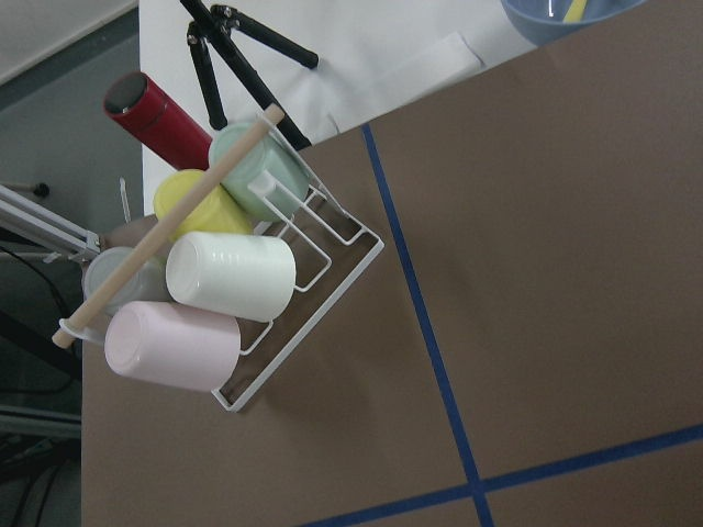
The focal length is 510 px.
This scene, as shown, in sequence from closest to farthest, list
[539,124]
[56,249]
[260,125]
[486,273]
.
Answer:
[260,125] < [486,273] < [539,124] < [56,249]

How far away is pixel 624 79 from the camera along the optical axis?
484 mm

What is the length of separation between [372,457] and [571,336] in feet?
0.641

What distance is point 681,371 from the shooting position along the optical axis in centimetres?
38.4

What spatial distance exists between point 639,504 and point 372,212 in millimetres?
334

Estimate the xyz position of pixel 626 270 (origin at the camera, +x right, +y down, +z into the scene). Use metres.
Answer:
(0.227, 0.003, 0.423)

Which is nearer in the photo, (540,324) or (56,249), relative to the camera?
(540,324)

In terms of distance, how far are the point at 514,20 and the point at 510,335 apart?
1.210 ft

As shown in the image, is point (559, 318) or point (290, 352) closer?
point (559, 318)

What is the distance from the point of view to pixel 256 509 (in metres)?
0.458

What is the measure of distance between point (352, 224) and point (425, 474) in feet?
0.809

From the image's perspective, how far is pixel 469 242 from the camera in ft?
1.572

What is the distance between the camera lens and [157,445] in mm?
517

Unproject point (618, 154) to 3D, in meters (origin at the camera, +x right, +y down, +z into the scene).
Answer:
(0.241, -0.101, 0.460)

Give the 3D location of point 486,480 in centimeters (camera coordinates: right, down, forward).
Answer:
(10.6, 16.9, 40.3)

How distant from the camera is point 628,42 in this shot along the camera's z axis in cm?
49.7

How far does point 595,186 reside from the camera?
1.499 ft

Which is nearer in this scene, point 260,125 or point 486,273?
point 260,125

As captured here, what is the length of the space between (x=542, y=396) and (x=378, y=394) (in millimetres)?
138

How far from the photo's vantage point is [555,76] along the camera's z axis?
0.511 metres

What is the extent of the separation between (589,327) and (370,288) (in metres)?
0.195

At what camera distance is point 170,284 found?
372 mm

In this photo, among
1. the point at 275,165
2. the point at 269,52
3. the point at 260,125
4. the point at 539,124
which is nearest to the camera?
the point at 260,125
